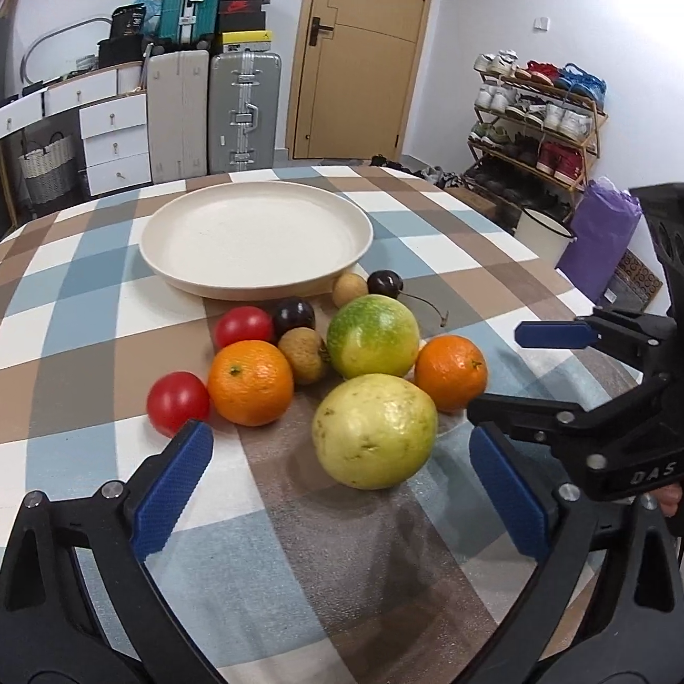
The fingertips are one inch off the work surface.
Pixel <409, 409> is two inches above the work surface.
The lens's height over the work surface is six inches.
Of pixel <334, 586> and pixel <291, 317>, pixel <291, 317> is higher.
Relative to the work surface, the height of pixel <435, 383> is one inch.
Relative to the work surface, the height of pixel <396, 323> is two inches.
